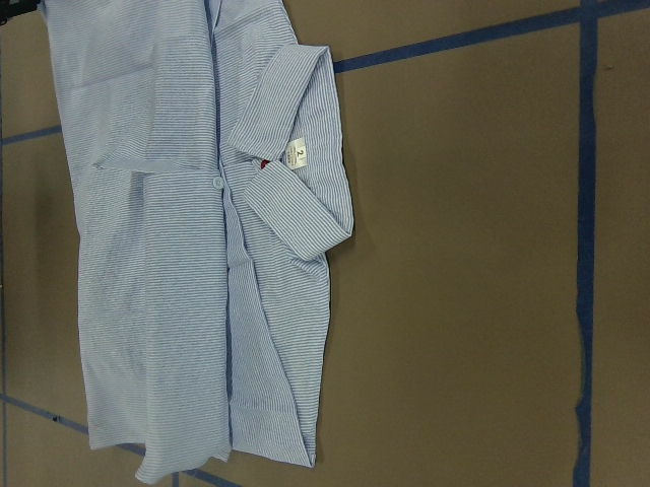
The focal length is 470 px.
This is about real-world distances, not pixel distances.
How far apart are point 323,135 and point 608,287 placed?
240 mm

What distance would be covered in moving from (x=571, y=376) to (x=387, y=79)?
0.831 ft

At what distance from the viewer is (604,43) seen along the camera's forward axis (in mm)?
295

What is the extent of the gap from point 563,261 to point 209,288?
30.6 cm

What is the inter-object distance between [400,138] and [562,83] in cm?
11.6

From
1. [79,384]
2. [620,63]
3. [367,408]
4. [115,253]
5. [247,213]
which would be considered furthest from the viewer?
[79,384]

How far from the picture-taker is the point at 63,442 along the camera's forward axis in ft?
2.060

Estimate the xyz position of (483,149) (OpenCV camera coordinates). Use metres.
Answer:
(0.112, -0.066, 0.335)

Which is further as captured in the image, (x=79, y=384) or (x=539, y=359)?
(x=79, y=384)

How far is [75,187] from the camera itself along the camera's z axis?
1.931ft

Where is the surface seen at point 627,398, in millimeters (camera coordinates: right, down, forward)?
(188, 98, 292)

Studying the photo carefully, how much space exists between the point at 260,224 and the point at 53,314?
380mm

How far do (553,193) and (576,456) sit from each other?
17.4 cm

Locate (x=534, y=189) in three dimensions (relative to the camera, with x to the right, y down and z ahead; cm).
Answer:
(14.1, -3.6, 31.8)

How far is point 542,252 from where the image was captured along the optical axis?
0.316m

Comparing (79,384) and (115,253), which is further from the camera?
(79,384)

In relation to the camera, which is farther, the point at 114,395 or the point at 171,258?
the point at 114,395

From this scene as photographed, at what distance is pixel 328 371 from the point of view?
1.334 feet

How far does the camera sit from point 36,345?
0.660 m

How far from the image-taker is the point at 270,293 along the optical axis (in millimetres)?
432

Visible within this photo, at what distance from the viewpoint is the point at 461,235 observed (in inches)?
13.56

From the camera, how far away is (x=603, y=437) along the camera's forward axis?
0.982 ft

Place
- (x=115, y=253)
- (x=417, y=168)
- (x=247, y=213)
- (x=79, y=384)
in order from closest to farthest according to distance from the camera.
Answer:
1. (x=417, y=168)
2. (x=247, y=213)
3. (x=115, y=253)
4. (x=79, y=384)
